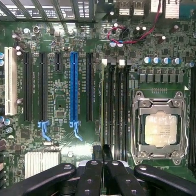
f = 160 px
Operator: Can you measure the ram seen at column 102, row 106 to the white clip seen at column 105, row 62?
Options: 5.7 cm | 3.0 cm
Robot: 5.7 cm
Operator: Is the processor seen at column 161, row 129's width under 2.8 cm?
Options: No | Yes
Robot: No
